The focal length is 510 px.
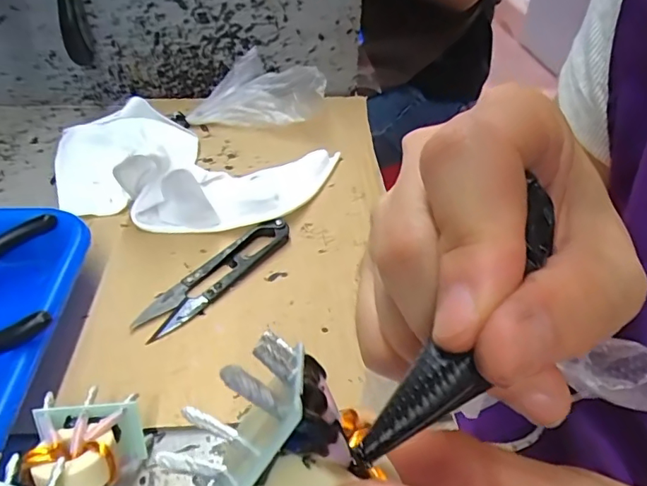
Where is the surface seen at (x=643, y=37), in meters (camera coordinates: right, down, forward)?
(0.130, -0.084, 0.208)

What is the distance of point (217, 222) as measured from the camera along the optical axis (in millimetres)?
308

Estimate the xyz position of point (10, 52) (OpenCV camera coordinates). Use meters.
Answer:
(-0.254, -0.155, 0.414)

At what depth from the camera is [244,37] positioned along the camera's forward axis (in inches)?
16.15

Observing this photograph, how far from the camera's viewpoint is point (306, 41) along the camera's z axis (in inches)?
16.33

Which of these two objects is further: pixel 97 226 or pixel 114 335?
pixel 97 226

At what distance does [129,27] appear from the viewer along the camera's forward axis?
0.403 meters

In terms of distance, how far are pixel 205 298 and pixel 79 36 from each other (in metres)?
0.264

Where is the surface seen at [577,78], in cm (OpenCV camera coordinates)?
(12.5, -8.1, 25.2)

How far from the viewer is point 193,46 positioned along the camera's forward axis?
1.358 ft

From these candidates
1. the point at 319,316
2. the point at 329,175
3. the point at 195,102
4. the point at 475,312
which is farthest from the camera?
the point at 195,102

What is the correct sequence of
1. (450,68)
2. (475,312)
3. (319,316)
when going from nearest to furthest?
(475,312)
(319,316)
(450,68)

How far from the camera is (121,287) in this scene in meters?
0.280

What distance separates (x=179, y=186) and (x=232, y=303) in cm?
7.6

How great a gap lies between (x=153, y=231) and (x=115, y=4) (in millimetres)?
202

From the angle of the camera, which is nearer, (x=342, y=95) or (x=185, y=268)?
(x=185, y=268)

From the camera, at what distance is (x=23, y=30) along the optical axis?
404 mm

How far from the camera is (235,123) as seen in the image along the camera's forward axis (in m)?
0.402

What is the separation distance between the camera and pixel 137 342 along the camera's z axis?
0.823 feet

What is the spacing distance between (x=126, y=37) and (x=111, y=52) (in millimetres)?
19

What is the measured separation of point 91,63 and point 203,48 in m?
0.093

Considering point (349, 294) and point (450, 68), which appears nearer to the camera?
point (349, 294)

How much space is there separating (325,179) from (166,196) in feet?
0.366
